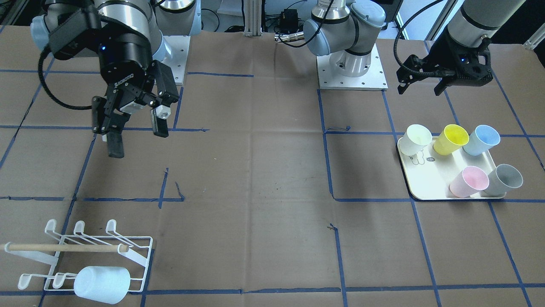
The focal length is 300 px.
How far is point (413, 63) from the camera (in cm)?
59.7
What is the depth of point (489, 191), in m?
0.88
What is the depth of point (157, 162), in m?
0.90
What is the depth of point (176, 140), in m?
0.94
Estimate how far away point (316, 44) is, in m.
0.91
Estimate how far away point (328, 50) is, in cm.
93.5
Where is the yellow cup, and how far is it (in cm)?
(452, 137), 93.7 cm
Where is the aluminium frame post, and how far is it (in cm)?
(252, 8), 109.0 cm
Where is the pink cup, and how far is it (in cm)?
(472, 180), 87.3 cm
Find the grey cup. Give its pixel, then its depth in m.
(504, 178), 0.880 m
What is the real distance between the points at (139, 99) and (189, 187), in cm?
47.4
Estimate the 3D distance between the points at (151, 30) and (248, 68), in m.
0.58
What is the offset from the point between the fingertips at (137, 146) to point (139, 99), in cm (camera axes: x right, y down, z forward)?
0.2, -6.6, 0.2
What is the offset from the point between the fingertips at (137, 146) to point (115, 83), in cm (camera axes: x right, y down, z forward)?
-4.4, -9.5, 2.3
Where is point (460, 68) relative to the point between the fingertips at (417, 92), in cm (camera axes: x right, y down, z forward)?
2.2, -2.1, -12.4
